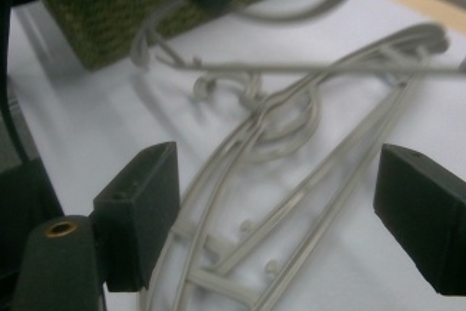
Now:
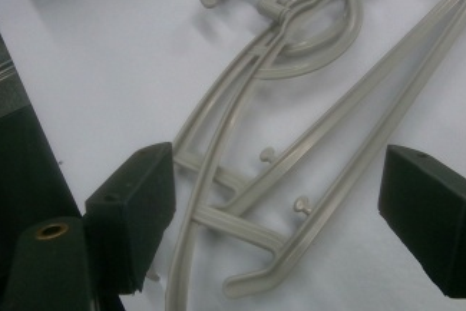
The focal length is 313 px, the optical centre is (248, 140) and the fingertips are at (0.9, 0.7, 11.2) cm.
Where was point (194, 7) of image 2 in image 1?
[188, 96]
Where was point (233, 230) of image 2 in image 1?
[217, 288]
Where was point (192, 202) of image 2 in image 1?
[188, 263]
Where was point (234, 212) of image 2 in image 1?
[219, 273]
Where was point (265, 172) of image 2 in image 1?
[246, 238]
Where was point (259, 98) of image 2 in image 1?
[241, 178]
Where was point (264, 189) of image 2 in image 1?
[243, 254]
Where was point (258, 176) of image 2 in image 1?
[240, 242]
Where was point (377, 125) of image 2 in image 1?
[335, 195]
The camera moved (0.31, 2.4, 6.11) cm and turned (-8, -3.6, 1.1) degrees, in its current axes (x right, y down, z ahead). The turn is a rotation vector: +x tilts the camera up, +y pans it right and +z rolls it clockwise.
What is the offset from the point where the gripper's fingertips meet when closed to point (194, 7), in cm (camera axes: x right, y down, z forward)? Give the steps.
Match in image 1: (188, 96)
Lens distortion: small
Corrected for the turn = (188, 96) rotated by (8, 3.6, -1.1) degrees = (205, 52)
Disparity in y = 52 - 7 = 45 px
Pixels from centre = 52 - 140 = -88 px
Depth = (focal length * move down - pixels from centre * move ahead) / disparity = (313 * 2.4 - (-88) * 6.11) / 45 = (751.2 - (-537.68)) / 45 = 1288.88 / 45 = 28.6 cm
Right of the camera = (x - centre x) * depth / focal length = (194 - 248) * 28.6 / 313 = -4.9 cm
Down from the camera = (y - centre y) * depth / focal length = (7 - 140) * 28.6 / 313 = -12.2 cm
From the fingertips = (right, down, depth) - fingertips = (-4.9, -12.2, 28.6) - (0.9, 0.7, 11.2) = (-5.8, -12.9, 17.4) cm
Between the fingers? no
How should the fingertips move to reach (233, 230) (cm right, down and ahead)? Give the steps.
Match in image 1: (217, 288)
Lens distortion: small
Corrected for the turn = (217, 288) rotated by (8, 3.6, -1.1) degrees = (240, 237)
Disparity in x = 240 - 233 = 7 px, too small to triangulate
Estimated depth ≈ 17.8 cm
Right of the camera = (x - centre x) * depth / focal length = (233 - 248) * 17.8 / 313 = -0.9 cm
Down from the camera = (y - centre y) * depth / focal length = (230 - 140) * 17.8 / 313 = 5.1 cm
From the fingertips = (right, down, depth) - fingertips = (-0.9, 5.1, 17.8) - (0.9, 0.7, 11.2) = (-1.8, 4.4, 6.6) cm
Between the fingers? no
